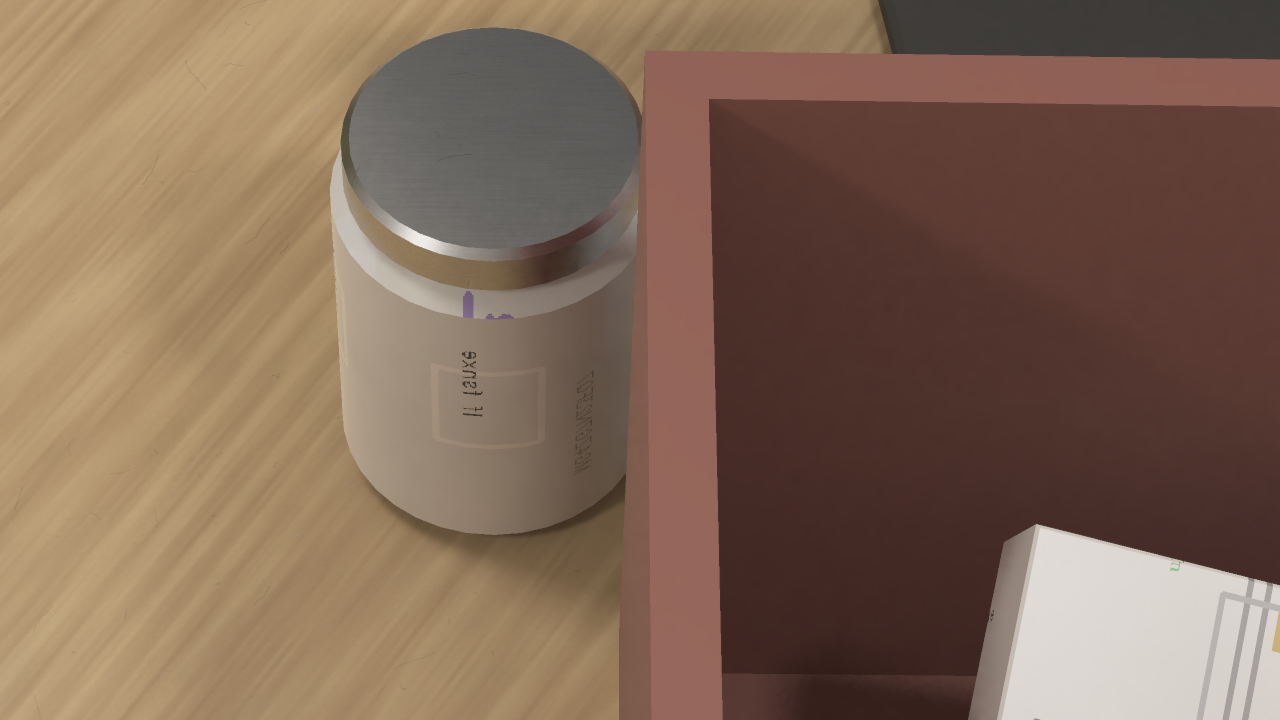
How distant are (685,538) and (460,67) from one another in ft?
0.77

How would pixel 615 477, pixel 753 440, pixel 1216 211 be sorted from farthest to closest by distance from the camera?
pixel 615 477, pixel 753 440, pixel 1216 211

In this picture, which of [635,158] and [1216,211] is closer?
[1216,211]

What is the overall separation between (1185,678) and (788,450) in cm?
10.8

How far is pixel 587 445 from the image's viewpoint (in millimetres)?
950

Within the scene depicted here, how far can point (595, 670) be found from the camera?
3.121 feet

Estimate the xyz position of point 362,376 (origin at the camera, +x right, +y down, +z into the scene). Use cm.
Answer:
(-6.8, 0.4, 94.1)

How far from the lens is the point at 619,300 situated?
0.91 m

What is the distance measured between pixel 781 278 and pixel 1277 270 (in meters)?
0.11

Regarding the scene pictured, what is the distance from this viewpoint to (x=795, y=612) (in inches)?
36.47

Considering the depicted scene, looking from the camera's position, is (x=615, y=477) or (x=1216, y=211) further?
(x=615, y=477)

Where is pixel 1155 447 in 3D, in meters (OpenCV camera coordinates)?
(0.117, 0.020, 0.872)

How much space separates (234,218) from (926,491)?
240mm

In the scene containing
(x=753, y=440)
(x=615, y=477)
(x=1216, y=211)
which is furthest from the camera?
(x=615, y=477)

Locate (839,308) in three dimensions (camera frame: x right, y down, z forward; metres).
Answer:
(0.043, -0.011, 0.830)

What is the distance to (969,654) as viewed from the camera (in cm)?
94.2

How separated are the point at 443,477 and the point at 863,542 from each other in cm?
11.3

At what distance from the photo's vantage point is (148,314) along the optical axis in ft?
3.33

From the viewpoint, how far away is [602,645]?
3.135 ft

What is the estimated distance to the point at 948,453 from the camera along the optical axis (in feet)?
2.87

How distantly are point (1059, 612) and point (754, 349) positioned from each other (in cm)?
8.8

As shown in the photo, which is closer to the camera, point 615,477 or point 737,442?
point 737,442

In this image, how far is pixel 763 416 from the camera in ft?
2.83
